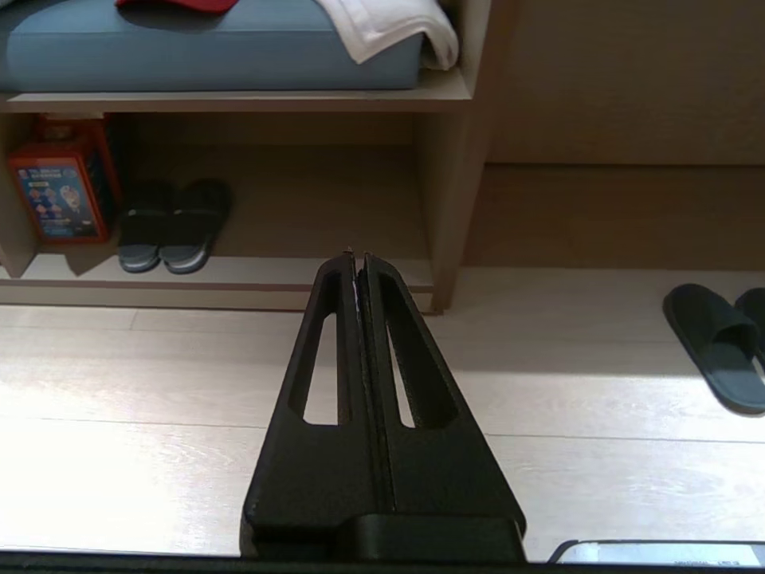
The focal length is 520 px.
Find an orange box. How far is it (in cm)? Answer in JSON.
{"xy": [56, 168], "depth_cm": 93.5}
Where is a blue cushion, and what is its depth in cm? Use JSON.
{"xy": [52, 45], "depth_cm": 69.4}
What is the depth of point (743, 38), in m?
1.09
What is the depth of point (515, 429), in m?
0.82
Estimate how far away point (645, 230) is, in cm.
113.5
